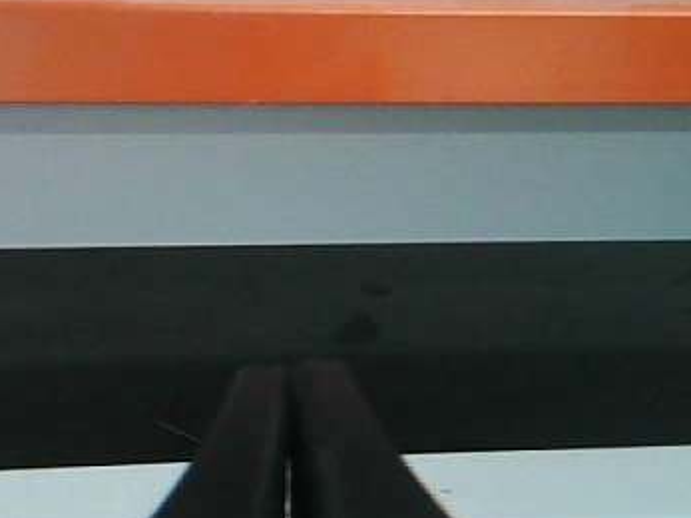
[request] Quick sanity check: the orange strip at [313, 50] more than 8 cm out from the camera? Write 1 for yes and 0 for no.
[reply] 1
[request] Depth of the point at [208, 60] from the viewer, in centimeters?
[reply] Depth: 19.6 cm.
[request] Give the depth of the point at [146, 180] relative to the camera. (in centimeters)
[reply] That's 22.7 cm.
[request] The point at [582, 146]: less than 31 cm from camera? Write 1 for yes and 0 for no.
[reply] 1
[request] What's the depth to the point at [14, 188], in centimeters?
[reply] 22.3 cm.
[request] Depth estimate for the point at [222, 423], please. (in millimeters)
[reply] It's roughly 100 mm from the lens.
